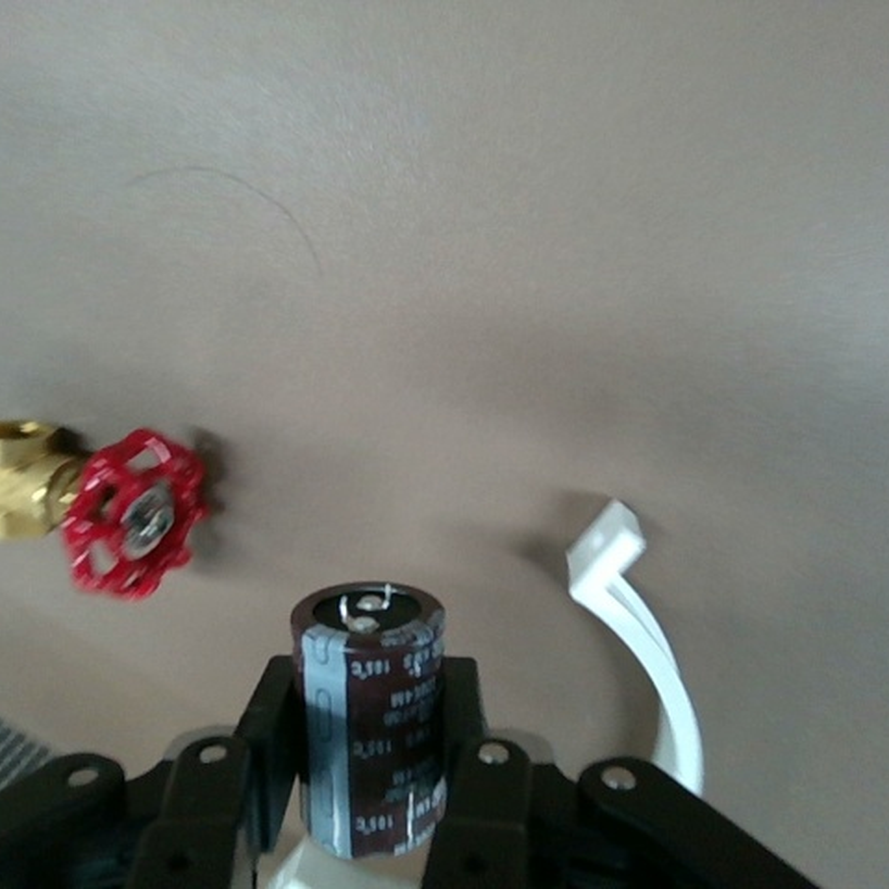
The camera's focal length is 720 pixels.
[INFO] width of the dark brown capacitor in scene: 26 millimetres.
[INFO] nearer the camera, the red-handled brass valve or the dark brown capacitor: The dark brown capacitor.
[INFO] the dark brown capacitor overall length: 51 millimetres.
